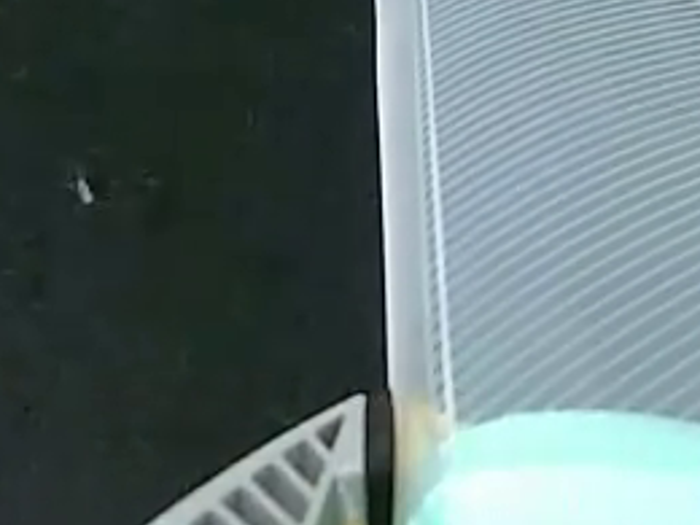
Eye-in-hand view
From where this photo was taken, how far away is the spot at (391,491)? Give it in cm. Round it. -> Looks like 13 cm.
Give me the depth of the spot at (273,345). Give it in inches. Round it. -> Depth: 11 in.
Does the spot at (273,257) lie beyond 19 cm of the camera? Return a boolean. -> True
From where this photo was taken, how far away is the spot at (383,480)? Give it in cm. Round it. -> The spot at (383,480) sits about 12 cm away.
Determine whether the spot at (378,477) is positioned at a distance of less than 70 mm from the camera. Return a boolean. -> False
